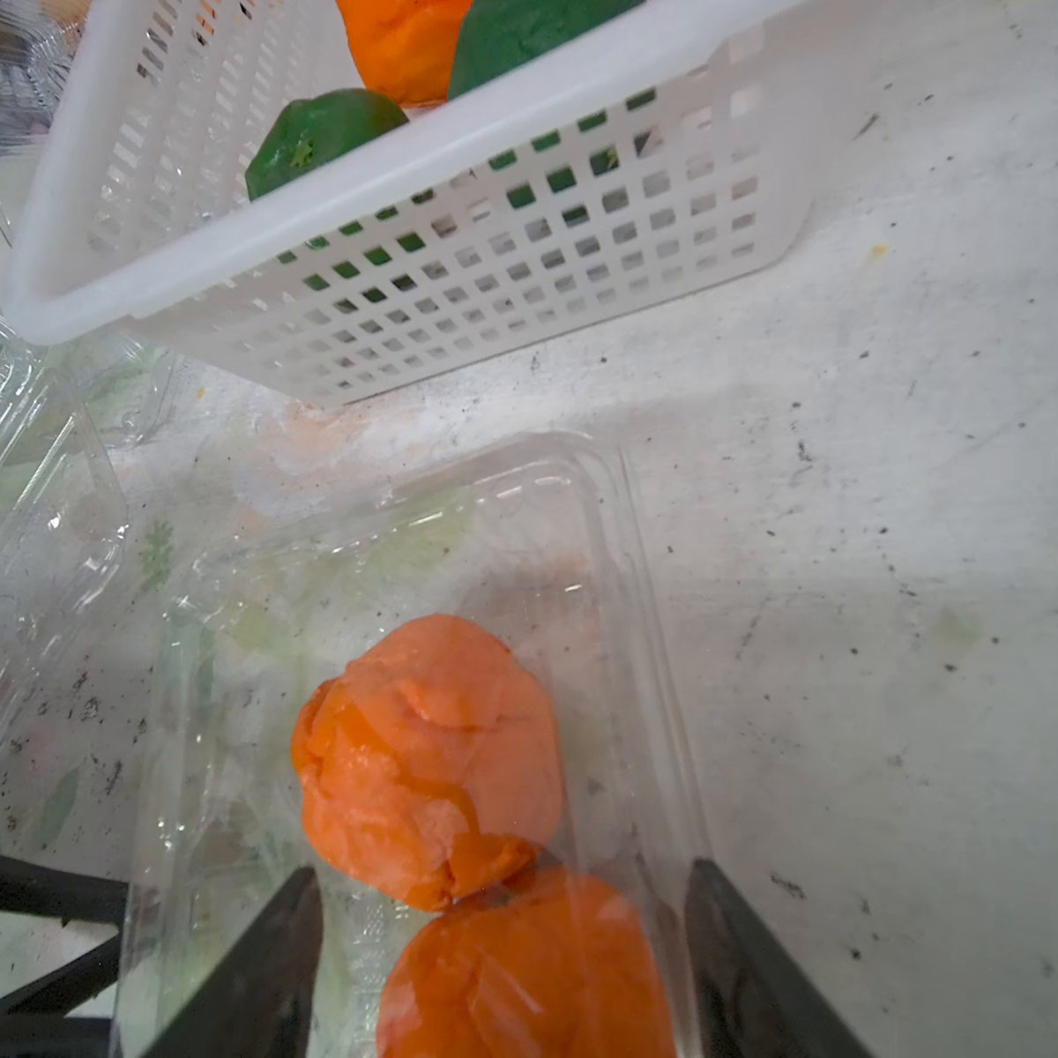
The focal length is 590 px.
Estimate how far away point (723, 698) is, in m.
0.160
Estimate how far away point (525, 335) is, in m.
0.212
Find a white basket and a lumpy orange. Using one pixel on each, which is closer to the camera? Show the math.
White basket: at (494, 240), depth ≈ 16.4 cm
Lumpy orange: at (524, 979), depth ≈ 11.1 cm
Depths: 11.1 < 16.4
Answer: lumpy orange
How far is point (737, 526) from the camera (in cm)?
17.3
